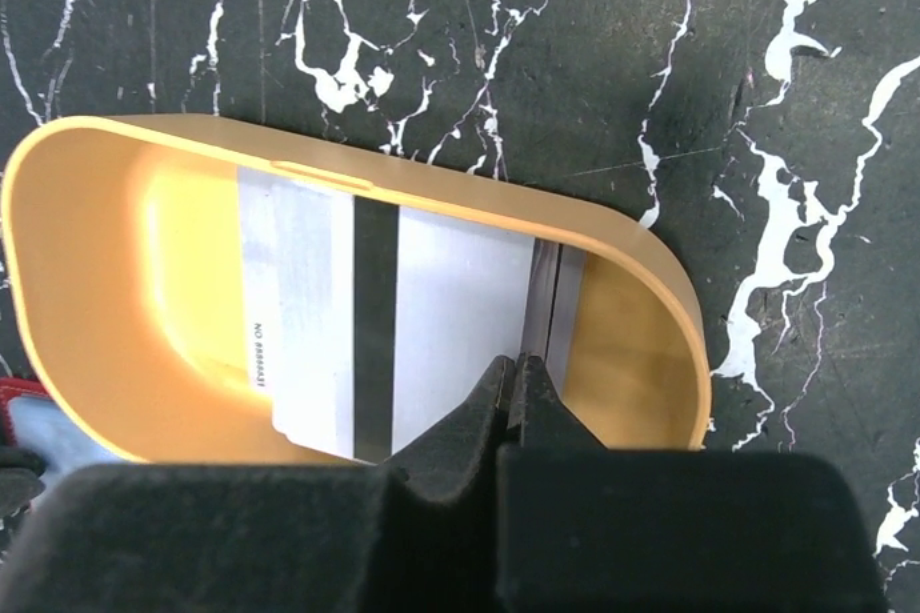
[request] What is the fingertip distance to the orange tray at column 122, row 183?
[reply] About 13.6cm.
